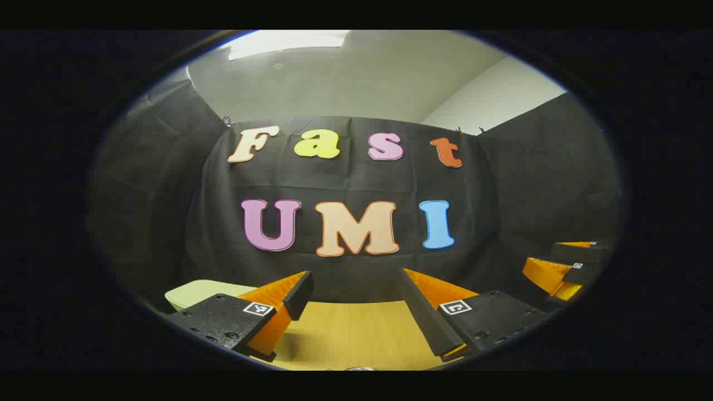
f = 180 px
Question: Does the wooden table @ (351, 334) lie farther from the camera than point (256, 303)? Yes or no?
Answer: Yes

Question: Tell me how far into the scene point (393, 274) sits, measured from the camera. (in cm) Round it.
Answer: Its depth is about 70 cm.

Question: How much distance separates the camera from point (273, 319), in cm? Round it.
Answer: 7 cm from the camera.

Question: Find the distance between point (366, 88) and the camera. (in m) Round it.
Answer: Estimated at 2.04 m.

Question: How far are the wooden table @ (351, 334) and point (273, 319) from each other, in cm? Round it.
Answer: Around 62 cm, point to point.

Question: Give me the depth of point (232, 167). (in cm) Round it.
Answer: About 77 cm from the camera.

